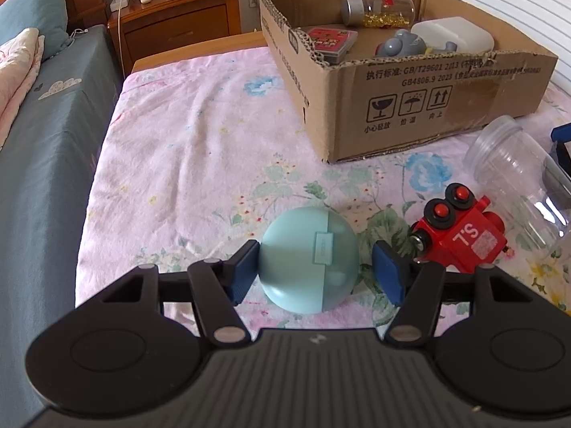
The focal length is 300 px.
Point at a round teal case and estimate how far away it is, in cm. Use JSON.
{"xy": [308, 260], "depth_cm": 13.2}
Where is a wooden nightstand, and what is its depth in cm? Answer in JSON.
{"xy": [177, 7], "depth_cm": 81.4}
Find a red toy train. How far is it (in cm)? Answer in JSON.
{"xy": [458, 234], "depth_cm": 14.1}
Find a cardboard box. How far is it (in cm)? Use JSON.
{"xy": [441, 95], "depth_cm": 19.5}
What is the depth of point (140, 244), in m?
0.16
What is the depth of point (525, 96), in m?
0.23
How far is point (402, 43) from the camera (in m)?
0.24
